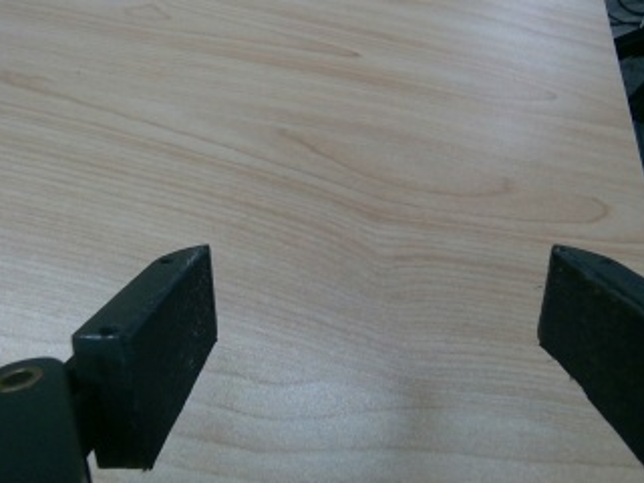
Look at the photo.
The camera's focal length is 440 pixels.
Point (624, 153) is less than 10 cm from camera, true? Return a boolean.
False

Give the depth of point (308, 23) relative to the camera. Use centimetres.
Somewhere near 21.8 cm.

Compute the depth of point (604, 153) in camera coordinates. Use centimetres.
Approximately 19.4 cm.

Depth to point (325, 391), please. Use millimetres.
About 134 mm.

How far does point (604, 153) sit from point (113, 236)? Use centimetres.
About 20.9 cm apart.

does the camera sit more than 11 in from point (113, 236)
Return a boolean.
False

